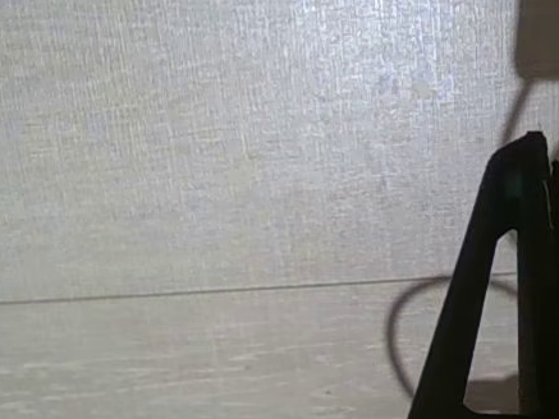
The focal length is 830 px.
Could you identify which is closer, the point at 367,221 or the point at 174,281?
the point at 367,221

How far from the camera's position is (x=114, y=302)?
21.84 inches

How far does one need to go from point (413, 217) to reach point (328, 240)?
5.4cm

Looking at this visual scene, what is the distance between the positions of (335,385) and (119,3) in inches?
10.29

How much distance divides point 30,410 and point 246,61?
0.914ft

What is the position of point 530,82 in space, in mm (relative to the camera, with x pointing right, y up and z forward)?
(140, 72, 451)

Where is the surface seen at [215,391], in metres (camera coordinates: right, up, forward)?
(-0.038, -0.117, 0.558)

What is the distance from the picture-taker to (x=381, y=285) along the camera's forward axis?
1.668ft

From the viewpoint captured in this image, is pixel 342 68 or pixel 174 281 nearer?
pixel 342 68

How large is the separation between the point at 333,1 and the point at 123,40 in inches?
4.80

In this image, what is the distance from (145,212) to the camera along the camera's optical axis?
53.1 centimetres

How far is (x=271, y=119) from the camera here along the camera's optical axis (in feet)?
1.621

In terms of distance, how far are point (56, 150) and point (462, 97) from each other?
0.241 metres

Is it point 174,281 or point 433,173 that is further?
point 174,281

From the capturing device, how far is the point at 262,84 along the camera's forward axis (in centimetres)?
48.9

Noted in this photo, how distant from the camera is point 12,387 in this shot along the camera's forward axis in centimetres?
59.2

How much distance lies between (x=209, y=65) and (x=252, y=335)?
168mm

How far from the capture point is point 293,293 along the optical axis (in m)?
0.524

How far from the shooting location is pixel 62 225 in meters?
0.547

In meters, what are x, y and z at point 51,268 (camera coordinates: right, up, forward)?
(-0.135, -0.037, 0.558)

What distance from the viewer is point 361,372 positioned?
530mm
